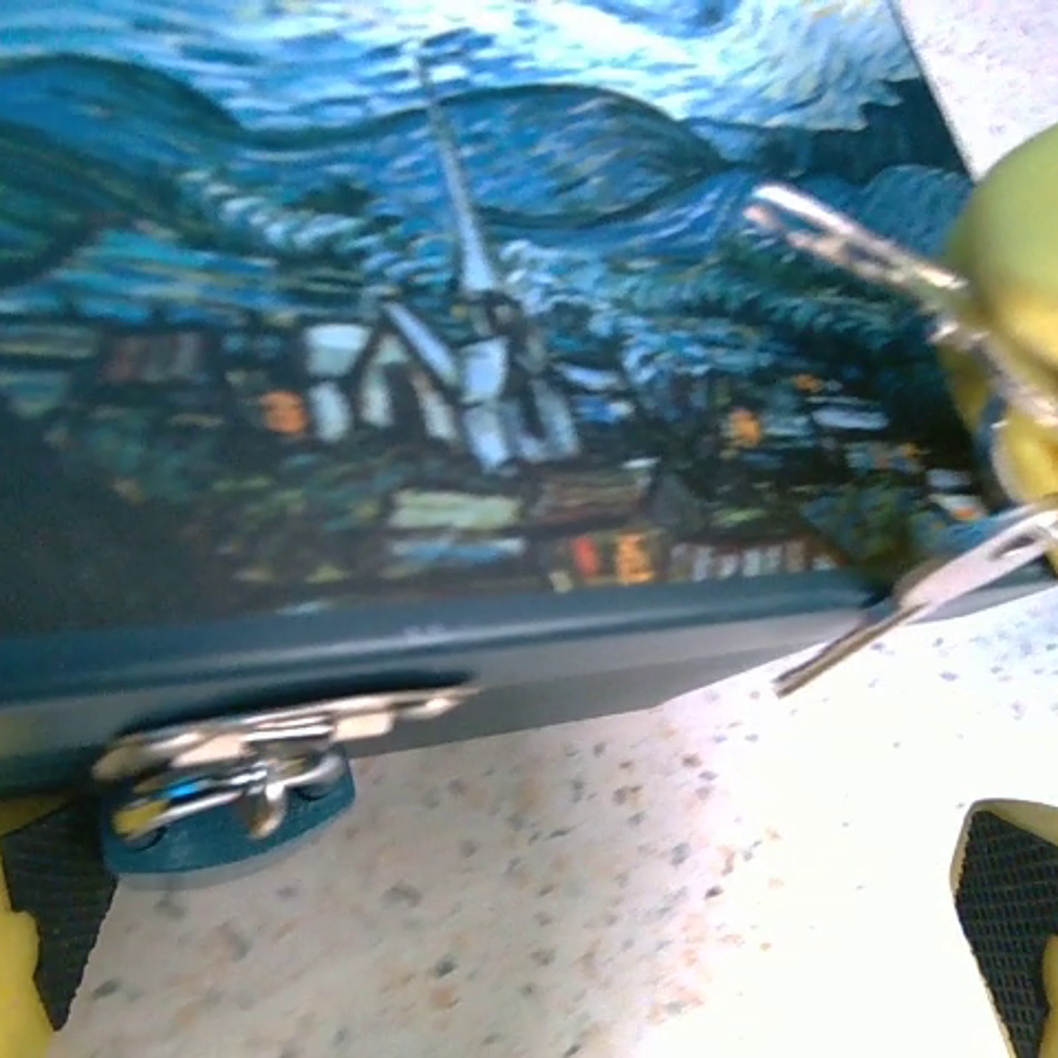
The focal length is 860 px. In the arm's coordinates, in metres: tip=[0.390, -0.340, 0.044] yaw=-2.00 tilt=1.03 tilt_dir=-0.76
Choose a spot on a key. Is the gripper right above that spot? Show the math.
Key: at (1021, 538)
Spot straight below the gripper: (422, 867)
Error right in the picture ≈ 0.014 m
Error up in the picture ≈ 0.017 m
Picture right, in the arm's axes = (cos(yaw), sin(yaw)) = (cos(-2.00), sin(-2.00)) = (-0.416, -0.909)
Picture up, in the arm's axes = (-sin(yaw), cos(yaw)) = (0.909, -0.416)
Move = error right × picture right + error up × picture up = 0.014 × (-0.416, -0.909) + 0.017 × (0.909, -0.416) = (0.010, -0.020) m
Target = tip + move = (0.390, -0.340) + (0.010, -0.020) = (0.400, -0.360) m
Length of the move = √(0.010² + (-0.020)²) = 0.022 m
Lined up (within 0.02 m)? 0.022 ≥ 0.02, so no
